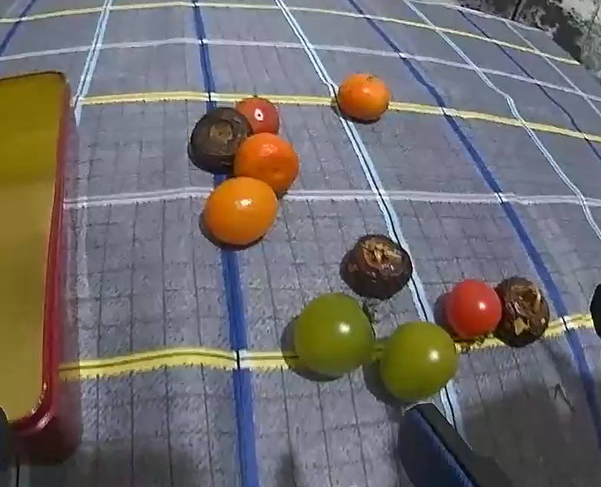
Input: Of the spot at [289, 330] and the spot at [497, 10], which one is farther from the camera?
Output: The spot at [497, 10]
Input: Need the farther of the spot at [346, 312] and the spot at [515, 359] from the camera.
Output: The spot at [515, 359]
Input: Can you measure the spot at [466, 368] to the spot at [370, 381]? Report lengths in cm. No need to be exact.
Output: 6 cm
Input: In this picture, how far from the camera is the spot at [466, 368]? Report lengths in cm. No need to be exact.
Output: 23 cm
